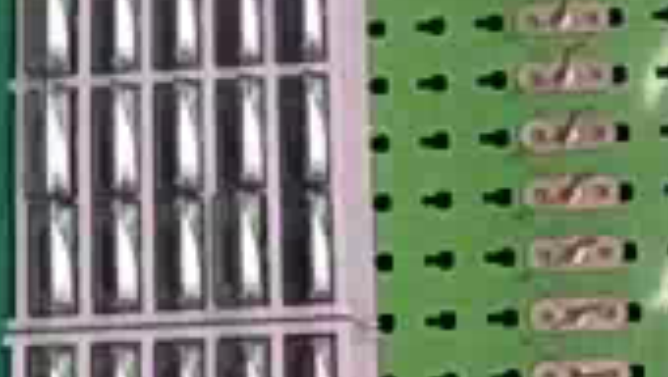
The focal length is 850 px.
(1) How far off is the surface at (536, 198) from the surface at (155, 13) in mm?
Solution: 316
(2) what's the real distance the surface at (64, 351) to the surface at (614, 166)
Answer in mm.
Solution: 435
(3) am i right that the surface at (64, 351) is further from camera than the surface at (536, 198)
Yes or no?
Solution: No
(4) Give the 3D distance separating the surface at (611, 45) and the surface at (304, 272). Answer in mm.
Solution: 338
(5) What's the range from the camera to the surface at (611, 45) in mm?
Solution: 703
